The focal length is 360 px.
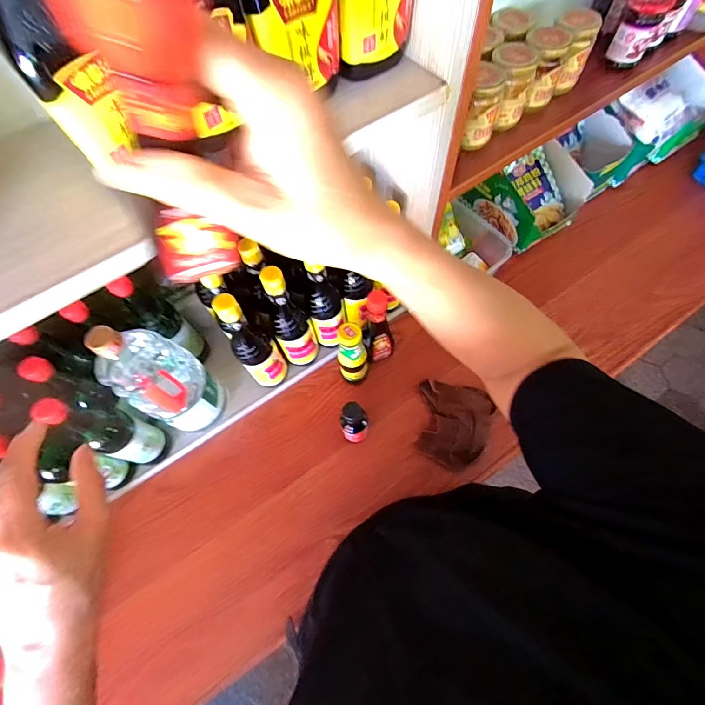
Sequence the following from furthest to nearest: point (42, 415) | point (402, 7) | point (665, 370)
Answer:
1. point (665, 370)
2. point (42, 415)
3. point (402, 7)

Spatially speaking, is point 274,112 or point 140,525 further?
point 140,525

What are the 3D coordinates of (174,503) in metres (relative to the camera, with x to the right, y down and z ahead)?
(-0.310, 0.264, 0.629)

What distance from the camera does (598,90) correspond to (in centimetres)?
64.3

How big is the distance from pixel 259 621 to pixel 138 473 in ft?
1.06

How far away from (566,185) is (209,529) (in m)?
0.99

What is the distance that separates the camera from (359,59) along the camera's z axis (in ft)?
1.20

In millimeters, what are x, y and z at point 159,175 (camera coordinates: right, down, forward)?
(-74, -68, 138)

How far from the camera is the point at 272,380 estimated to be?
2.198ft

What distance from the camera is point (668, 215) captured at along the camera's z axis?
88.1cm

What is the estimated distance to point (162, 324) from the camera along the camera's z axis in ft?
1.98

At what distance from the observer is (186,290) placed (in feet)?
2.32

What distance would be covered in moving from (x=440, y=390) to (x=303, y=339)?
0.28 m

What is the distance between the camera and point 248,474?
0.66m

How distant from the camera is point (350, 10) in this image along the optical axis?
0.33 m

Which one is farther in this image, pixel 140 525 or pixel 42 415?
pixel 140 525

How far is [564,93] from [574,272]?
15.45 inches

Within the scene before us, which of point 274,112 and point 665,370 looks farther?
point 665,370

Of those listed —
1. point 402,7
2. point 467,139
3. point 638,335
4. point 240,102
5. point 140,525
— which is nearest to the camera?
point 240,102

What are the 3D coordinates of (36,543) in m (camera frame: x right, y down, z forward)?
(-0.192, 0.116, 0.219)

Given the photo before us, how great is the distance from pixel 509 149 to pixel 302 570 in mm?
776

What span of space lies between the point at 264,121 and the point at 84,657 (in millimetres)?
343

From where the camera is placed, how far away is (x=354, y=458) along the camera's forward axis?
26.59 inches
